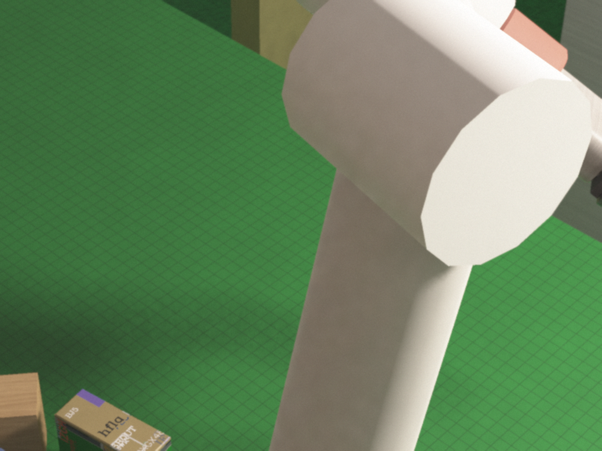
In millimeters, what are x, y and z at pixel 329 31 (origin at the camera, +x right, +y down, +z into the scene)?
(13, -87, 658)

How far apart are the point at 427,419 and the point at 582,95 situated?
1.648 ft

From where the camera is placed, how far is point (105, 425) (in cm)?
99.7

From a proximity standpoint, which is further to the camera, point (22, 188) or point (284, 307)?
point (22, 188)

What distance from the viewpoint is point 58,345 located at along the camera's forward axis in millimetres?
1150

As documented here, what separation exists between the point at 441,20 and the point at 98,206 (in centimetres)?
68.1

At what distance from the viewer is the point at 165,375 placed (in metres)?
1.13

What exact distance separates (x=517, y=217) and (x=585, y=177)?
0.855 feet

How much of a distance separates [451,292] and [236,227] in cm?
57.7

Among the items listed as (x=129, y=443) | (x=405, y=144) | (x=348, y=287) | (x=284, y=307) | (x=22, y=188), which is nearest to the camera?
(x=405, y=144)

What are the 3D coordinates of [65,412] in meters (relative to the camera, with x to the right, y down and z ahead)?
(-0.162, 0.129, 1.006)

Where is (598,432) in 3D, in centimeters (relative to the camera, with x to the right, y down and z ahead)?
(22.2, 15.5, 108.8)

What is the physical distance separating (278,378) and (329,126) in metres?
0.50

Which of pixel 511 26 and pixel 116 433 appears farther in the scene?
pixel 116 433

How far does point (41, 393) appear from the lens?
111.1cm

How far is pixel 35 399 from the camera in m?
1.02

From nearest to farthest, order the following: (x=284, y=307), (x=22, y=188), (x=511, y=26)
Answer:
(x=511, y=26) < (x=284, y=307) < (x=22, y=188)

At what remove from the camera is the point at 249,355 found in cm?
114.4

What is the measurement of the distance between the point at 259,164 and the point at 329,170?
6.3 cm

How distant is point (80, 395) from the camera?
3.338 ft

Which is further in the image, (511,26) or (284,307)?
(284,307)

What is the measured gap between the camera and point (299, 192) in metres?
1.29

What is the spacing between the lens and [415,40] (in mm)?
636
